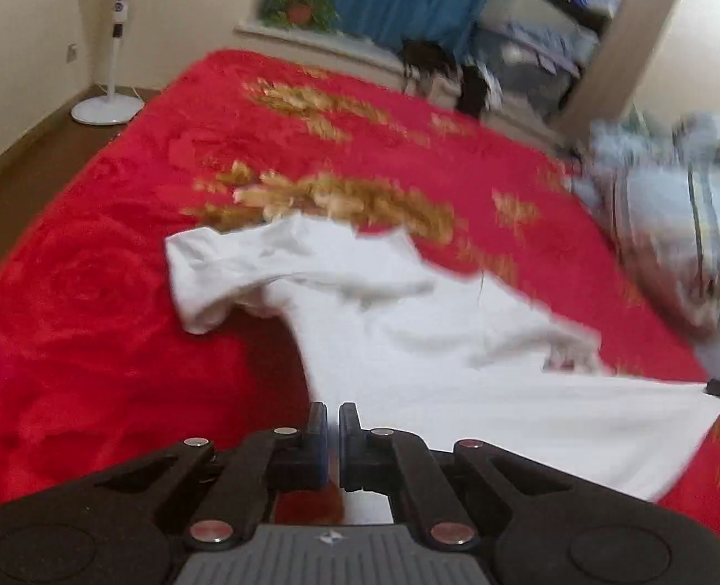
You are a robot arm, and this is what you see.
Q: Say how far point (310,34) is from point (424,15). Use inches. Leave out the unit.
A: 33.3
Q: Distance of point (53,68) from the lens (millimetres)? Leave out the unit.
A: 1222
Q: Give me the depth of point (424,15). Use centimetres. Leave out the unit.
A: 219.4
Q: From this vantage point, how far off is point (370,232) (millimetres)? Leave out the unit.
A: 644
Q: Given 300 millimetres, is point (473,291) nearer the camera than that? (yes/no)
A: No
